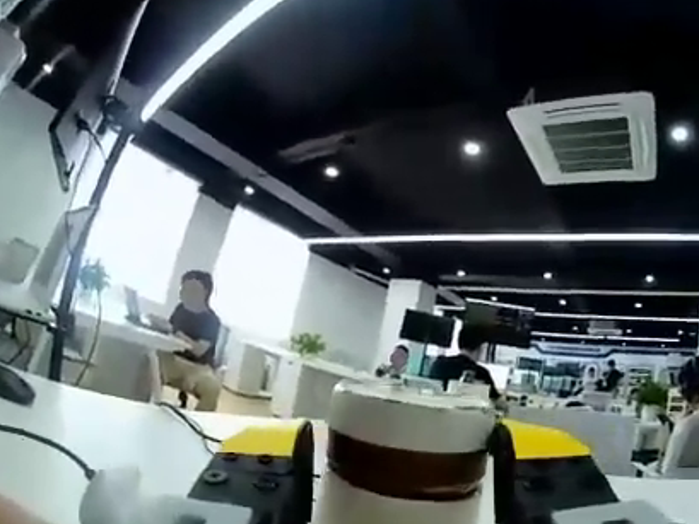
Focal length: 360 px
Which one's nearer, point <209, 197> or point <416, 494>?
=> point <416, 494>
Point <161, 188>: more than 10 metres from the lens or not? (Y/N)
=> N
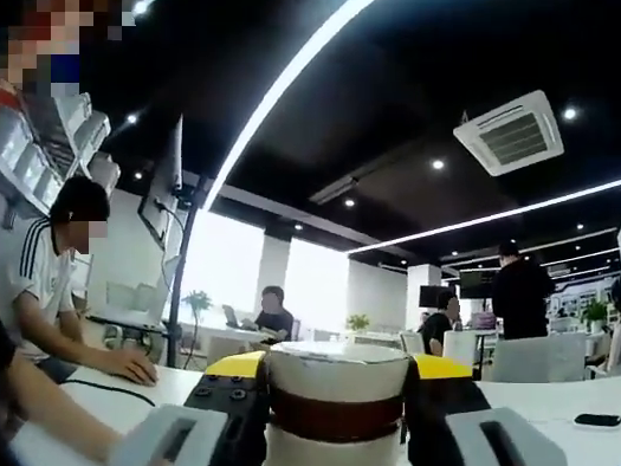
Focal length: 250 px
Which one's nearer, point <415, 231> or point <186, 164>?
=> point <186, 164>
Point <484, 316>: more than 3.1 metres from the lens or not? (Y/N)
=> N
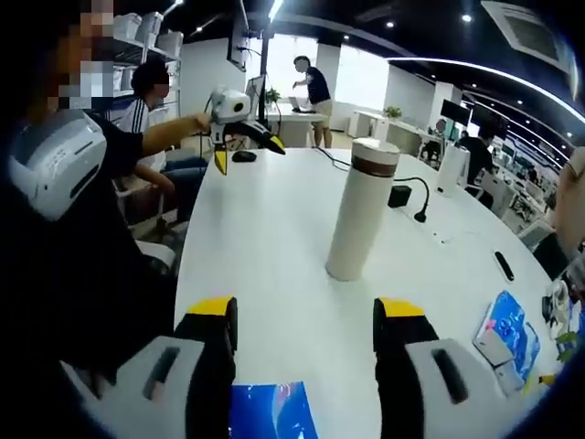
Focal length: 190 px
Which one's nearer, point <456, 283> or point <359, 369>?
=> point <359, 369>
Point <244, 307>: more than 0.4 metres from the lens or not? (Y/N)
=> N
